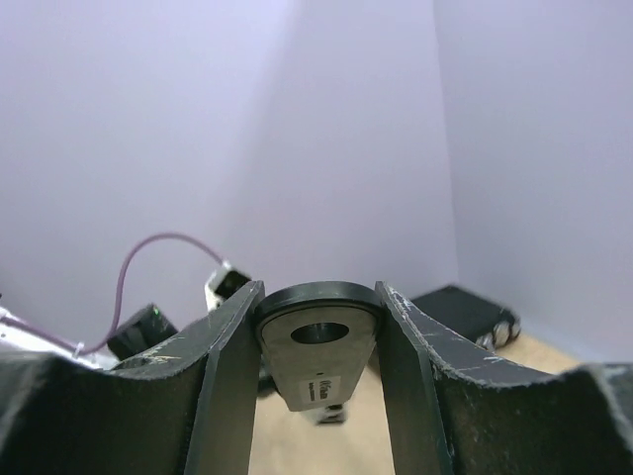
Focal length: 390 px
Camera-to-surface at (x=472, y=45) range? -> 773 millimeters
Camera-to-surface at (x=246, y=215) range? -> 805 millimeters
Camera-to-surface at (x=463, y=445) range? -> 61 millimeters
Camera-to-surface at (x=525, y=68) range? -> 674 millimeters
Camera-to-surface at (x=159, y=287) range? -> 778 millimeters
